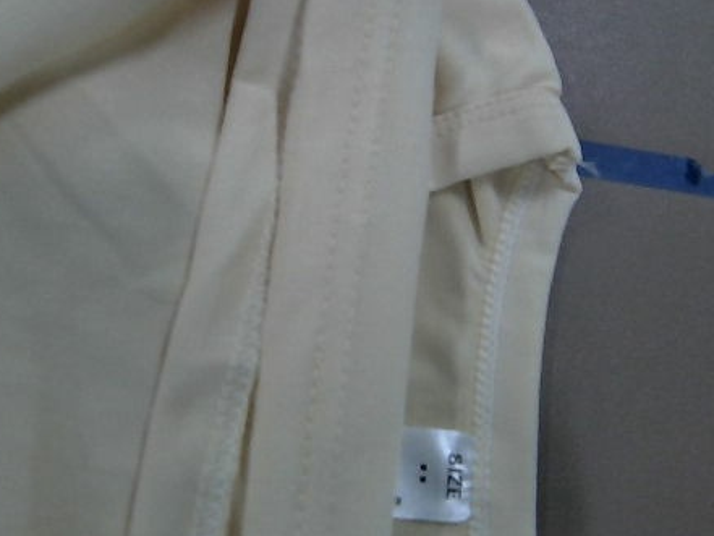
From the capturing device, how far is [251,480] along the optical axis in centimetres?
15.9

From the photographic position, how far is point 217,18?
0.571 feet

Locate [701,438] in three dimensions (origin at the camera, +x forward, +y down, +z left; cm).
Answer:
(18.6, 4.2, -8.5)

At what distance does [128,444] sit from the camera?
154mm

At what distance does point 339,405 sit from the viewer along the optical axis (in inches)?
6.40

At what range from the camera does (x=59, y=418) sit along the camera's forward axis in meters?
0.15

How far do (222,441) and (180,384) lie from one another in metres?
0.01

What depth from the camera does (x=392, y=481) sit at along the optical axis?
162 mm

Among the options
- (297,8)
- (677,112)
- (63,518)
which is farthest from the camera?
(677,112)

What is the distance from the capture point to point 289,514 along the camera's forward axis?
15.9 centimetres

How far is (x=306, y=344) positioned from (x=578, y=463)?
0.238 ft

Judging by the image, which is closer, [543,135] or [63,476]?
[63,476]

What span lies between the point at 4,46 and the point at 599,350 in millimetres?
155

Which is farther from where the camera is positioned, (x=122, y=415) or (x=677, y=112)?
(x=677, y=112)

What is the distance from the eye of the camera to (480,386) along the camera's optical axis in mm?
174

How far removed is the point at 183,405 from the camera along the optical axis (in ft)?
0.52

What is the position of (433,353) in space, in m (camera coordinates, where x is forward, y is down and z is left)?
(0.173, 0.020, -0.017)

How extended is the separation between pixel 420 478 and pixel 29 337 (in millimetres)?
88

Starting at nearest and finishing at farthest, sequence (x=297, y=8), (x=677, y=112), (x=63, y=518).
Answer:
(x=63, y=518)
(x=297, y=8)
(x=677, y=112)

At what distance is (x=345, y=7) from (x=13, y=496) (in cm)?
12.8

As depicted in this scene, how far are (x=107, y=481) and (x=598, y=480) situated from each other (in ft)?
0.37

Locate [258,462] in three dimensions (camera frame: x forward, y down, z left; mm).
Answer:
(159, 41, 21)

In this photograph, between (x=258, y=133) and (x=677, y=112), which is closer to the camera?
(x=258, y=133)
